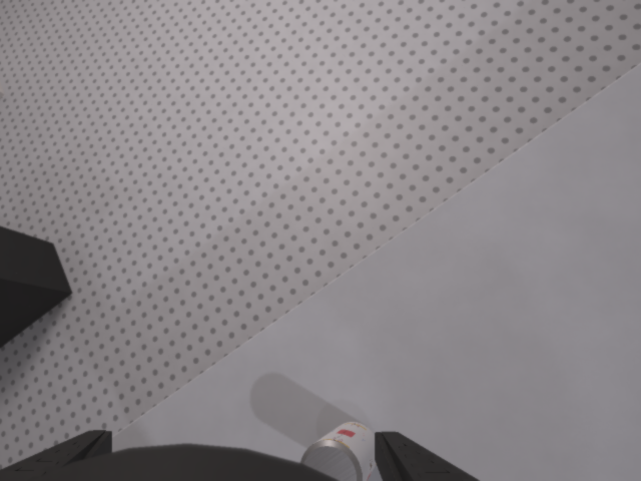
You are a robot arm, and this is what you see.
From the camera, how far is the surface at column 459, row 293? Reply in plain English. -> The surface at column 459, row 293 appears at a camera distance of 49.3 cm.
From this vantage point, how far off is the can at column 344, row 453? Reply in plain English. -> The depth at the can at column 344, row 453 is 35.0 cm.
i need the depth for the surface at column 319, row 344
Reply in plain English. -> The camera is separated from the surface at column 319, row 344 by 51.2 cm.
